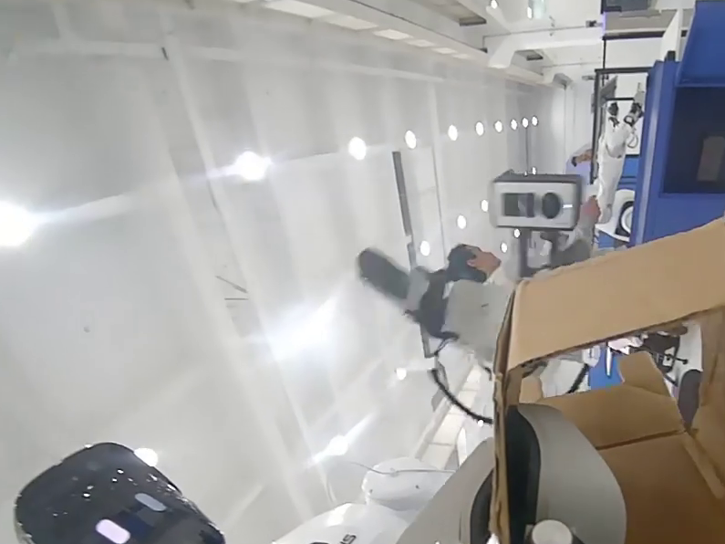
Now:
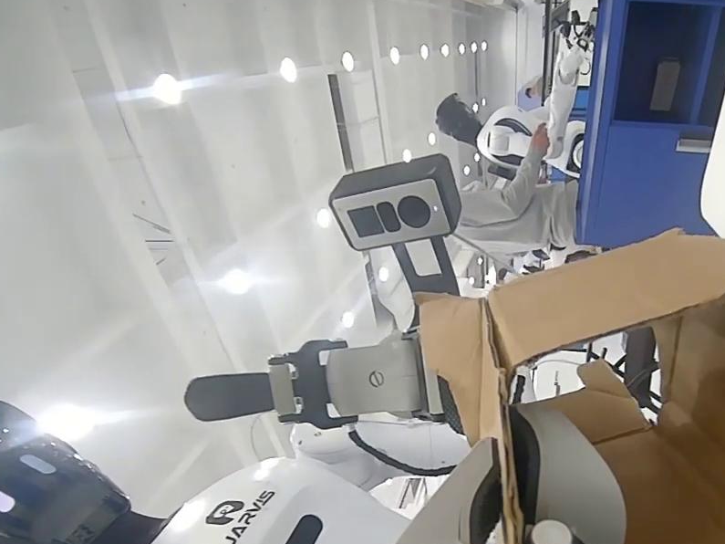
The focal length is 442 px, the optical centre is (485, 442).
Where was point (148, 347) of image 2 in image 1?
[219, 394]
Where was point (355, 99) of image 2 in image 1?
[416, 173]
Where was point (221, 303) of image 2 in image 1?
[287, 356]
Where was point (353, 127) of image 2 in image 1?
[413, 197]
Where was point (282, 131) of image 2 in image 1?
[349, 202]
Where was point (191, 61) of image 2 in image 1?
[271, 139]
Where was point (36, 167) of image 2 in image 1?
[134, 233]
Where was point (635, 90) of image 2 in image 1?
[682, 162]
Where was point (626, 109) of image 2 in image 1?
[674, 179]
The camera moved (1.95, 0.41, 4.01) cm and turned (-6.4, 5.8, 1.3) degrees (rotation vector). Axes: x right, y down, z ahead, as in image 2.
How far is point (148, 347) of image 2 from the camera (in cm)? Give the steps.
Match in image 1: (219, 394)
Lens distortion: too large to triangulate
Estimated depth ≈ 359.1 cm
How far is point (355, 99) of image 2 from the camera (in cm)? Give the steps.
Match in image 1: (416, 173)
Lens distortion: too large to triangulate
Estimated depth ≈ 533.2 cm
